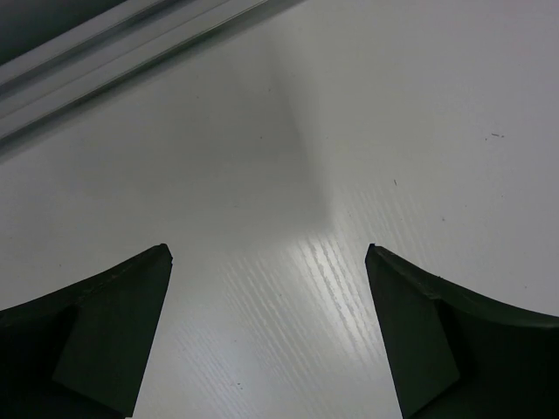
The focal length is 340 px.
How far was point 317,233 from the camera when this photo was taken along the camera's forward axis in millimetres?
222

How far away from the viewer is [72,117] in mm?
198

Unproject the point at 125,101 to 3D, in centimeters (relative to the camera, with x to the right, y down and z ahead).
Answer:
(-9.2, -6.3, 19.8)

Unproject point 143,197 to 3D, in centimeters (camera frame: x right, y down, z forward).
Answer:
(-8.5, -0.7, 20.9)

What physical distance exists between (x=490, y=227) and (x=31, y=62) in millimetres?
302

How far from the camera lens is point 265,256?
22.2 cm

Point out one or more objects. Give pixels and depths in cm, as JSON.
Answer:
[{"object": "metal rail", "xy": [114, 61], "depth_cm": 19.7}]

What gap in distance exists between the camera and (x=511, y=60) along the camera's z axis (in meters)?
0.209

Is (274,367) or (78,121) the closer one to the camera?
(78,121)

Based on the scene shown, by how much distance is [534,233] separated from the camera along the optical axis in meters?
0.233

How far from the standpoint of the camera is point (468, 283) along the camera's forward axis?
0.777 ft

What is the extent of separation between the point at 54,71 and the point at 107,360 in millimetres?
179

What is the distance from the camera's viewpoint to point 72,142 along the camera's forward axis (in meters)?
0.200

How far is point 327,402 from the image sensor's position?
0.807ft

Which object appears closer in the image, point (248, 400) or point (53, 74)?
point (53, 74)

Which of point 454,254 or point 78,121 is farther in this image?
point 454,254

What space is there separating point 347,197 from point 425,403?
0.142m
